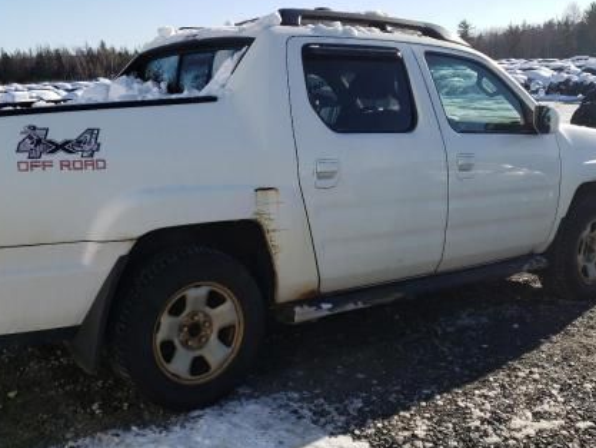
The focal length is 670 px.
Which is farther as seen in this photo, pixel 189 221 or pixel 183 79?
pixel 183 79

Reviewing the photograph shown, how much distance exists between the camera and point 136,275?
126 inches

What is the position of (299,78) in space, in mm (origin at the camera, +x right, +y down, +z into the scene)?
(5, -784, 3618)

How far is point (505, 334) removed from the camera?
4639 mm

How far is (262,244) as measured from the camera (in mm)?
3543

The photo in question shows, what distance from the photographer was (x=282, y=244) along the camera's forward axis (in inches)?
139

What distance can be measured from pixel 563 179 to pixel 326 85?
2.13 m

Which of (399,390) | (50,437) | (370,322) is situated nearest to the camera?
(50,437)

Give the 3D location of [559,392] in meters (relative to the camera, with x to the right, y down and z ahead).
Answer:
(1.44, 0.93, 3.79)

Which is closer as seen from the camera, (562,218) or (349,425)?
(349,425)

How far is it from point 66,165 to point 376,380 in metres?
2.10

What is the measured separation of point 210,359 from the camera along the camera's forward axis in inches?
135

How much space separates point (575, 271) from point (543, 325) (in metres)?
0.60

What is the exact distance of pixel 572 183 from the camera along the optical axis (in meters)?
5.00

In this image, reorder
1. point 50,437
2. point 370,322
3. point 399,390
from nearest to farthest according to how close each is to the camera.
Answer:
point 50,437
point 399,390
point 370,322

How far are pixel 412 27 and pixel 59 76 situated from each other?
145 ft

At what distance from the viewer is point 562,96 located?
3243cm

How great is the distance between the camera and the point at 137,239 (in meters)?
3.13

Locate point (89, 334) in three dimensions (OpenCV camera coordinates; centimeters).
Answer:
(-98, 52, 310)

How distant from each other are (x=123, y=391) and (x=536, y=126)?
327cm

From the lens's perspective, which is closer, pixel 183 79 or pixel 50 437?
pixel 50 437

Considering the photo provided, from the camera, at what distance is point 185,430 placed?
3.23m

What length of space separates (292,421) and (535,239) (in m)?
2.48
